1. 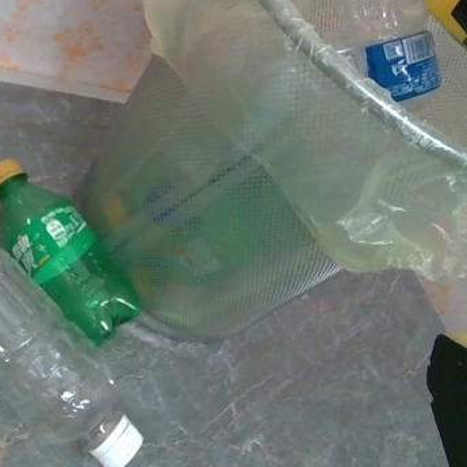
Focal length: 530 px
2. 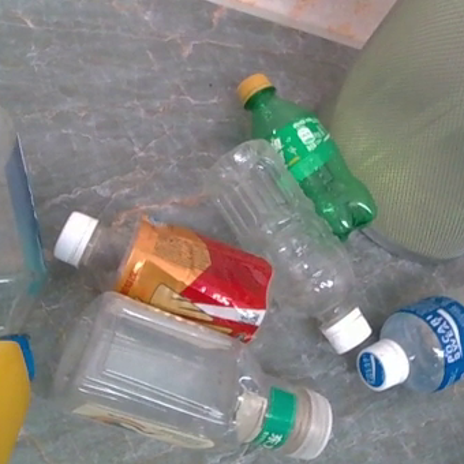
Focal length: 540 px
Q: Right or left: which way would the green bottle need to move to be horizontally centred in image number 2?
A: Left.
